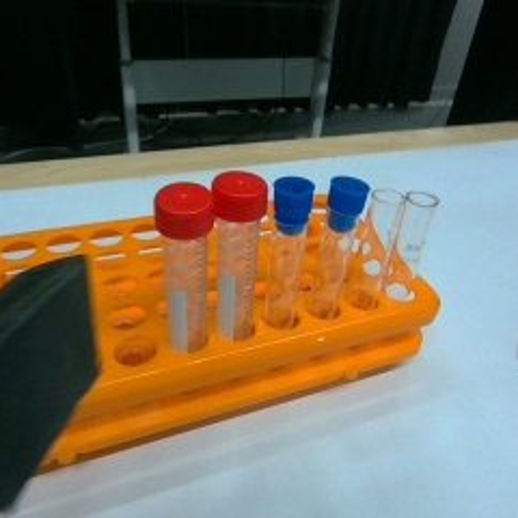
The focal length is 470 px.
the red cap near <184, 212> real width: 0.8 in
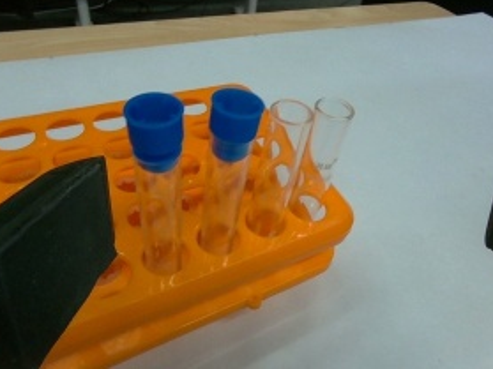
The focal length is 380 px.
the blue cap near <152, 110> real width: 0.6 in
